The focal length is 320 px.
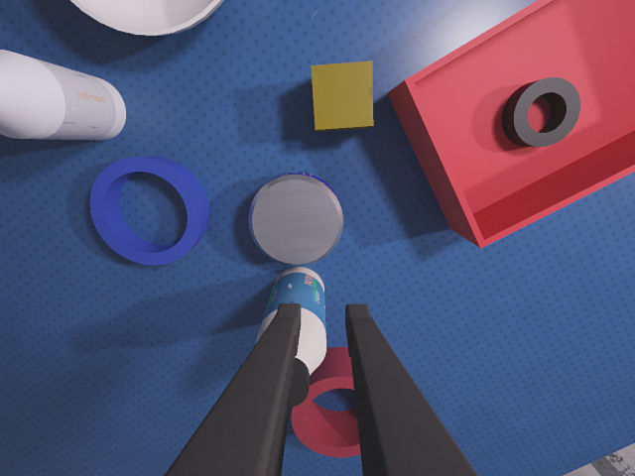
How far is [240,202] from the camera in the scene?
31.3 cm

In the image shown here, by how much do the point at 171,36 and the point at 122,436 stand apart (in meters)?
0.453

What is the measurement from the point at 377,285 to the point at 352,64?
208mm

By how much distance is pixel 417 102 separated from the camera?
23.0 cm

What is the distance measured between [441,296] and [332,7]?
29.0 cm

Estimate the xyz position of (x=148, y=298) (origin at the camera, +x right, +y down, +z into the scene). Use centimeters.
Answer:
(-18.2, 6.5, 34.3)

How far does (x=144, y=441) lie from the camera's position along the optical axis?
0.399 meters

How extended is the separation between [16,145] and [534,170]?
0.486m

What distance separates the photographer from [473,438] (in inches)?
15.54

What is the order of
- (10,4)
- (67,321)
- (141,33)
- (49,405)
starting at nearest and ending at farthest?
(141,33) < (10,4) < (67,321) < (49,405)

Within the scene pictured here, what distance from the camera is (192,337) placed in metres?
0.356

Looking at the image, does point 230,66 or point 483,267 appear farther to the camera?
point 483,267

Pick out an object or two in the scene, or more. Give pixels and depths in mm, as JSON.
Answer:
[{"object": "bottle", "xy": [312, 327], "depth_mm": 236}, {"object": "can", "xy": [296, 219], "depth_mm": 282}, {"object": "bin", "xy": [481, 95], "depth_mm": 282}, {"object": "block", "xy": [342, 96], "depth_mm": 244}]

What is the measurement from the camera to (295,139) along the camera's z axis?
0.971 feet

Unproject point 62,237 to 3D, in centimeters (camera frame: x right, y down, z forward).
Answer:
(-25.9, -0.1, 32.4)

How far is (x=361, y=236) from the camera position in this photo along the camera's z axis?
322 mm

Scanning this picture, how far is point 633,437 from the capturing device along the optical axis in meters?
0.393

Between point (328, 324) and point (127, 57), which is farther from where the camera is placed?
point (328, 324)
